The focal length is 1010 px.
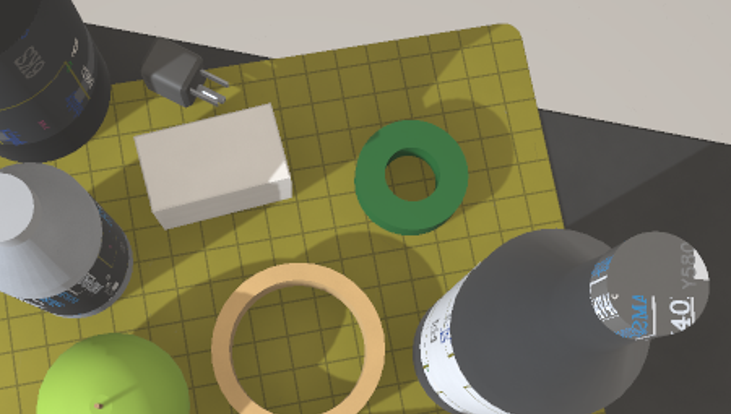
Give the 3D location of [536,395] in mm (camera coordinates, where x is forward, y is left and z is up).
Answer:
(379, -65, -71)

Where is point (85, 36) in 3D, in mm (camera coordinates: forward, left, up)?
(533, 147, 89)

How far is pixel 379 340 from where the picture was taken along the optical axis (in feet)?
1.82

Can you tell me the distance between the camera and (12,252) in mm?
446

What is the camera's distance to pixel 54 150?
22.58 inches

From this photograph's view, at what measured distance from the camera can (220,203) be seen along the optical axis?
0.56 metres

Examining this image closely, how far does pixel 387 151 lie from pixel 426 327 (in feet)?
0.37

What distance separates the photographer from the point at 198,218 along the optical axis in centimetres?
57.9

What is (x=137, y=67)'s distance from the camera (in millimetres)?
606

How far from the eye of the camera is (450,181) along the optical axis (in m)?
0.58

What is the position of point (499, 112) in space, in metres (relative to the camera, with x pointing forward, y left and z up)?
(0.613, -0.081, 0.057)

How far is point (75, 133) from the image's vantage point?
571 mm

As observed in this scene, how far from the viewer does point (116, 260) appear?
20.89 inches
